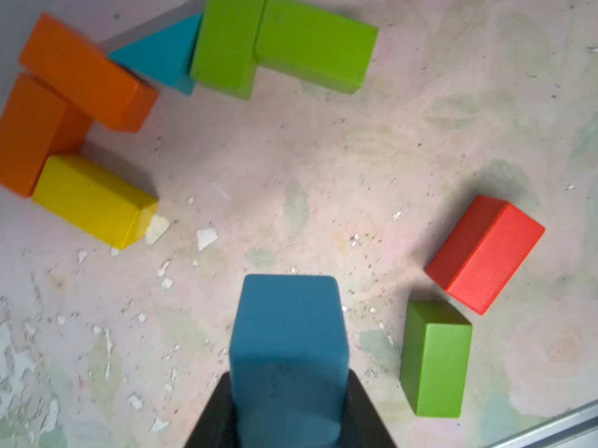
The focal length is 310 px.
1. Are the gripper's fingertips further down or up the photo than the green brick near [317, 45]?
In the photo, the gripper's fingertips appear further down.
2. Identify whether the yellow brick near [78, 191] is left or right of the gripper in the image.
I'd say left.
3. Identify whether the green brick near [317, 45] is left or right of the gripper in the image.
I'd say right.
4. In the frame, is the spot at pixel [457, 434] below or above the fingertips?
The spot at pixel [457, 434] appears below the fingertips in the frame.
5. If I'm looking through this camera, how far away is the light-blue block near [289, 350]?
It's 2.8 inches away.
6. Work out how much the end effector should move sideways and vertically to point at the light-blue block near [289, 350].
0.0 inches left and 1.0 inches up.
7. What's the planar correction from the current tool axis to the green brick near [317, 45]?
It's 0.6 inches right and 3.1 inches up.
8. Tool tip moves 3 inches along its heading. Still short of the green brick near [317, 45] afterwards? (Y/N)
Y
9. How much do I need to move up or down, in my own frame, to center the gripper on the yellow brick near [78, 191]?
A correction of 0.4 inches up.
